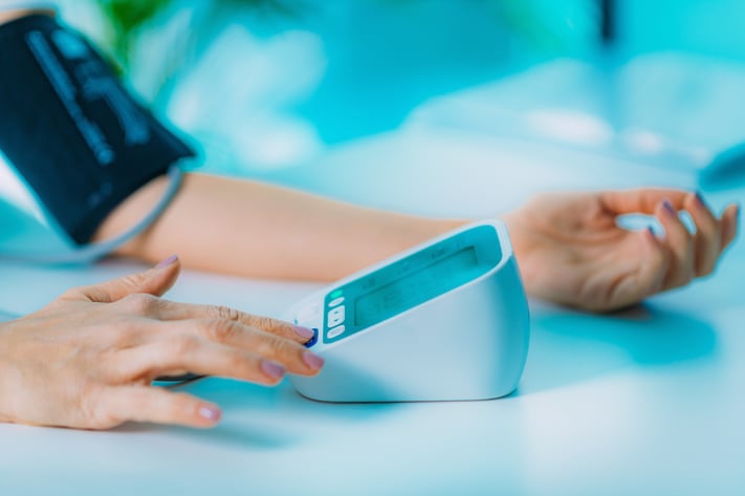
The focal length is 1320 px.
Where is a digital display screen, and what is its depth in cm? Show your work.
Location: (410, 282)
Opposite edges: (324, 322), (498, 240)
Size in the image = √((498 - 324)² + (322 - 240)²) = 192 px
Real size ≈ 9.4 cm
Distance from the camera = focal length × real size / size in the image = 1320 × 9.4 / 192 = 64.6 cm
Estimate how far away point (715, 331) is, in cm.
72.5
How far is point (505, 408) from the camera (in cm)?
63.1
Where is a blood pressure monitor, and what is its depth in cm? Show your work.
Location: (423, 323)
Opposite edges: (291, 378), (524, 292)
Size in the image = √((524 - 291)² + (378 - 292)²) = 248 px
Real size ≈ 11.7 cm
Distance from the camera = focal length × real size / size in the image = 1320 × 11.7 / 248 = 62.3 cm
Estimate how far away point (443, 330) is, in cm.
61.1
